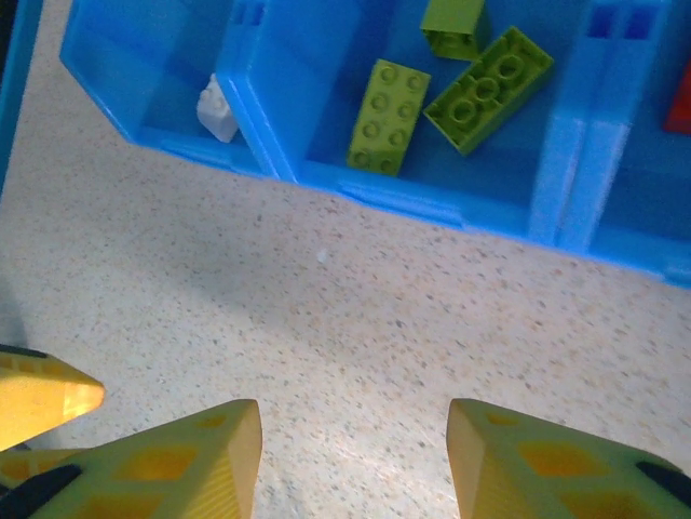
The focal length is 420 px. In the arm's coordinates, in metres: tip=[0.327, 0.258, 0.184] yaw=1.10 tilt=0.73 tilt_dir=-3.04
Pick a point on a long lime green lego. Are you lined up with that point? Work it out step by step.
Long lime green lego: at (457, 26)
Spot straight below the gripper: (481, 356)
Offset right in the picture ≈ 0.004 m
Offset up in the picture ≈ 0.180 m
Picture right, in the arm's axes = (cos(yaw), sin(yaw)) = (cos(1.10), sin(1.10)) = (0.454, 0.891)
Picture up, in the arm's axes = (-sin(yaw), cos(yaw)) = (-0.891, 0.454)
Move = offset right × picture right + offset up × picture up = 0.004 × (0.454, 0.891) + 0.180 × (-0.891, 0.454) = (-0.159, 0.085) m
New position = tip + move = (0.327, 0.258) + (-0.159, 0.085) = (0.168, 0.343) m
Length of the move = √((-0.159)² + 0.085²) = 0.180 m
Lined up (within 0.02 m)? 0.180 ≥ 0.02, so no
